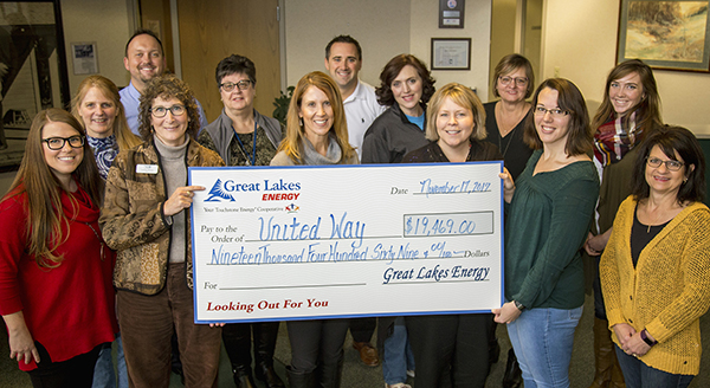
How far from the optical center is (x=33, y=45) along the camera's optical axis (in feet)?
13.6

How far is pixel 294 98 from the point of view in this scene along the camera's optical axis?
2.17m

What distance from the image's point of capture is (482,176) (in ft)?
6.26

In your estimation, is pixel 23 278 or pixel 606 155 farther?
pixel 606 155

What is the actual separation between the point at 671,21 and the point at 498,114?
126 inches

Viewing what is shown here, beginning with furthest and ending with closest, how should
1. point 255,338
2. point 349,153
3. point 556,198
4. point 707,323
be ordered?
1. point 707,323
2. point 255,338
3. point 349,153
4. point 556,198

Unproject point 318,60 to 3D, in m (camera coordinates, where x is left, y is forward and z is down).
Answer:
(0.37, 5.23, -1.36)

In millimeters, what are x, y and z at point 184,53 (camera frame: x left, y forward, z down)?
(1874, 5609, -1537)

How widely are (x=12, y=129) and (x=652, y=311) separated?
4.50 meters

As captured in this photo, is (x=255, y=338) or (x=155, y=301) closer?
(x=155, y=301)

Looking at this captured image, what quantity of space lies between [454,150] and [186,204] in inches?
41.2

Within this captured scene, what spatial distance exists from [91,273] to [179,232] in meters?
0.35

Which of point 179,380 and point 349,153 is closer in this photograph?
point 349,153

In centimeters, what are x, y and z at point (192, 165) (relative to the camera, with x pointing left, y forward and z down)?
(62, 197, -11)

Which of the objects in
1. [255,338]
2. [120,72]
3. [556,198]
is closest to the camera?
[556,198]

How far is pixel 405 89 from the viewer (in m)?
2.57

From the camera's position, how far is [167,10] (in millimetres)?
5480

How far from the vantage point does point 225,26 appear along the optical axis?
562 centimetres

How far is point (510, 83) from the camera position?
281 cm

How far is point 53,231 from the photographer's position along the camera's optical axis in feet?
5.99

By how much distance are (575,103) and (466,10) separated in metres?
3.54

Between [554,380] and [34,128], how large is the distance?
2105mm

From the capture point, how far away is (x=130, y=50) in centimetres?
300
